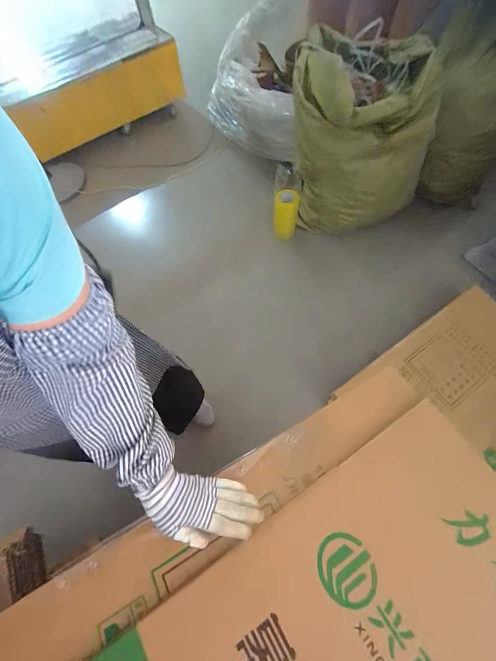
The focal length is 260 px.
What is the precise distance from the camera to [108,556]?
1.469 ft

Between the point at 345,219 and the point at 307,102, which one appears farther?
the point at 345,219

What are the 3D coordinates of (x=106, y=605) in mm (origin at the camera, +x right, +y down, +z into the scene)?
(-228, 443, 417)

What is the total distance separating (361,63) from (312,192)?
54.7 cm

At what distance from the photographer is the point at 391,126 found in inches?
42.83

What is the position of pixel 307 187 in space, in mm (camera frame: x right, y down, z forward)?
(329, -788, 1422)

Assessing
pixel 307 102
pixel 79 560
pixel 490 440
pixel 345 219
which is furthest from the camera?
pixel 345 219

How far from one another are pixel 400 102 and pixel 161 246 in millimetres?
1763

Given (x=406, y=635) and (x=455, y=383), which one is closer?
(x=406, y=635)

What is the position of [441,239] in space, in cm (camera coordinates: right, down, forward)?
(116.7, -54.7, 155.9)

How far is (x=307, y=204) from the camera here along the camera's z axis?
150.5cm

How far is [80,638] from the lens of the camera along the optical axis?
39.4 centimetres

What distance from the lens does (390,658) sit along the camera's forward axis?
1.188 feet

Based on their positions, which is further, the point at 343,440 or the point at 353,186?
the point at 353,186

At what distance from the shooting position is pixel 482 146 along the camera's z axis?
51.26 inches

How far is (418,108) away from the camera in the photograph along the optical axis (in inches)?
40.11

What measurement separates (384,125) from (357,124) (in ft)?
0.377

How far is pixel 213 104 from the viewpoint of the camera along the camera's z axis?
2.091m

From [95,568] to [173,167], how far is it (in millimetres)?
2459

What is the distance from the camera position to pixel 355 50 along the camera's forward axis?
1.097 m

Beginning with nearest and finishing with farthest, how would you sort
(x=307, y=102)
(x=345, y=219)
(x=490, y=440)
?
(x=490, y=440) → (x=307, y=102) → (x=345, y=219)

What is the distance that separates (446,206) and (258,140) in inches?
50.74

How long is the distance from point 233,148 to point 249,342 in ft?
4.806
